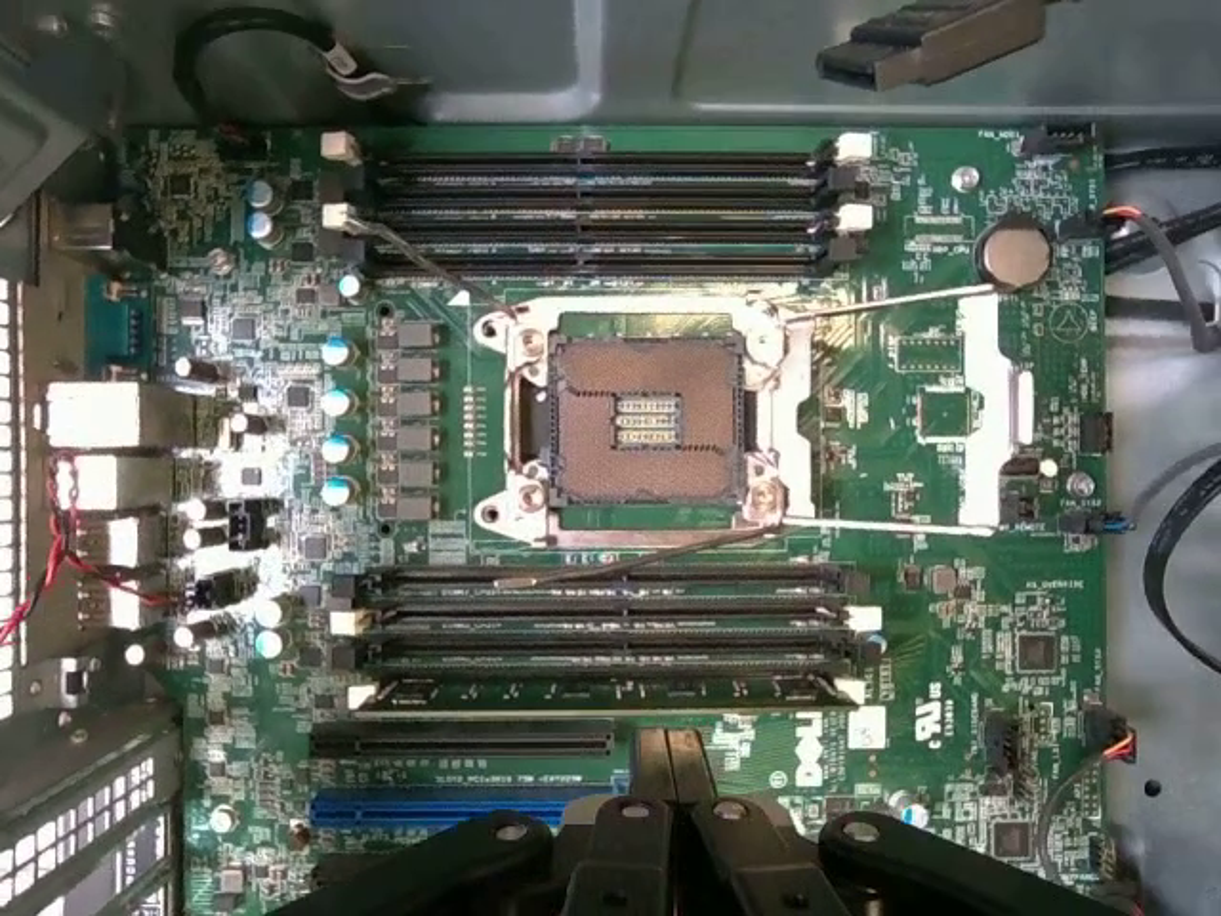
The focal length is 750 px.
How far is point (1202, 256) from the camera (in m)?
0.25
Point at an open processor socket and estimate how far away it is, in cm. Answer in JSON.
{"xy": [643, 416], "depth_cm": 23.0}
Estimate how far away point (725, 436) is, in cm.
22.9
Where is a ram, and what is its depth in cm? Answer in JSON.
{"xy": [607, 691], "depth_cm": 22.4}
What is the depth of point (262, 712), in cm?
23.0
